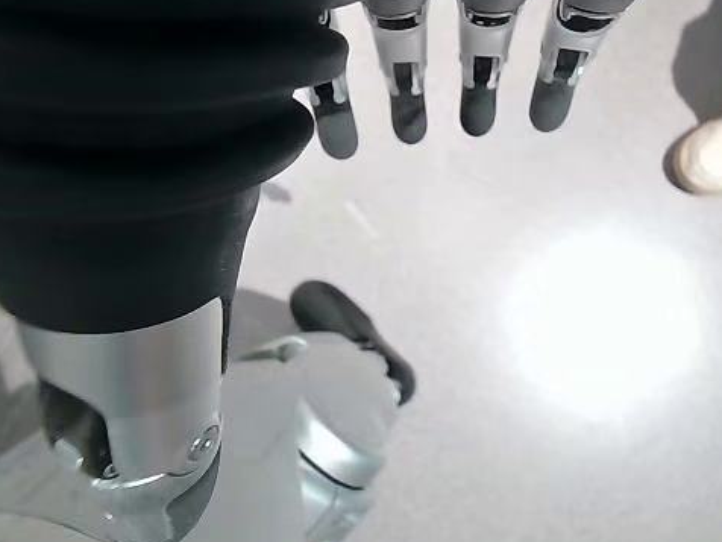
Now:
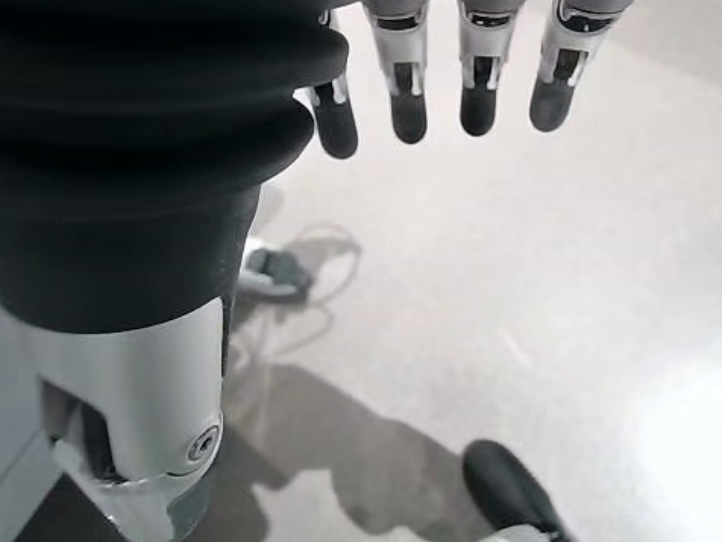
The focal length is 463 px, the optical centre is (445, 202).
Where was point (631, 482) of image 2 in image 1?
[439, 299]
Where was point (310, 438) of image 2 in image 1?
hidden
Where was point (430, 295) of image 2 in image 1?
hidden
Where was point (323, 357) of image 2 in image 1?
hidden
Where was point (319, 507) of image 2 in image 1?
hidden
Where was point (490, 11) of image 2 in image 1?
on the gripper
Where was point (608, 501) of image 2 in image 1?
[420, 317]
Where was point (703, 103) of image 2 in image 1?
out of view
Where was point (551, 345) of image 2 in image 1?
[375, 192]
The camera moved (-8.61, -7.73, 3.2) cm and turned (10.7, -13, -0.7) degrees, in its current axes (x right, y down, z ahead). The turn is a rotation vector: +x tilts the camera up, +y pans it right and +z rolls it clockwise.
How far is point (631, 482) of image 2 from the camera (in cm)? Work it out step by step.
Same point in image 1: (439, 299)
Lens distortion: small
Corrected for the turn = (439, 299) rotated by (-10.7, 13, 0.7) degrees = (547, 399)
Shift in x = 547 − 631 = -84 px
Pixels from centre = 547 − 445 = 102 px
Depth = (focal length × move right − pixels from centre × move ahead) ÷ shift = (463 × (-8.61) − 102 × 3.2) ÷ (-84) = (-3986.43 − 326.4) ÷ (-84) = -4312.83 ÷ (-84) = 51.3 cm
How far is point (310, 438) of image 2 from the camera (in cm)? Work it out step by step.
Same point in image 1: hidden, so can't triangulate
Depth by eye ≈ 60.5 cm
